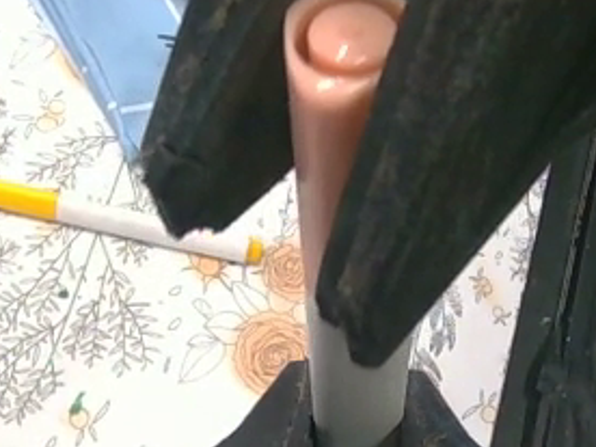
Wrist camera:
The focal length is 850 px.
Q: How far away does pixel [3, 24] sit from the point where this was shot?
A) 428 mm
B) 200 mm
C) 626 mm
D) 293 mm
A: A
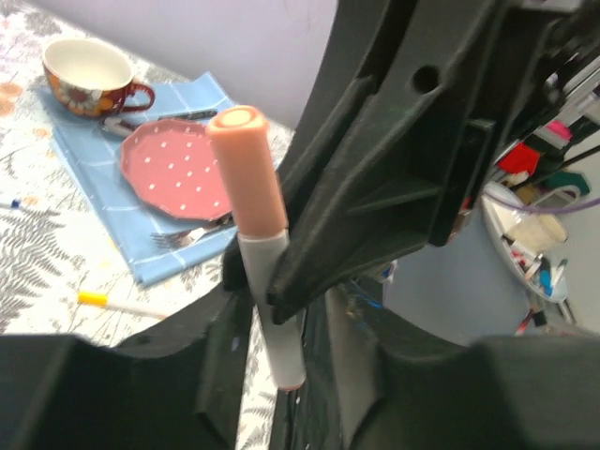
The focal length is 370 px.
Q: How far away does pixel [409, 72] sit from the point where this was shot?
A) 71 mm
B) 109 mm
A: B
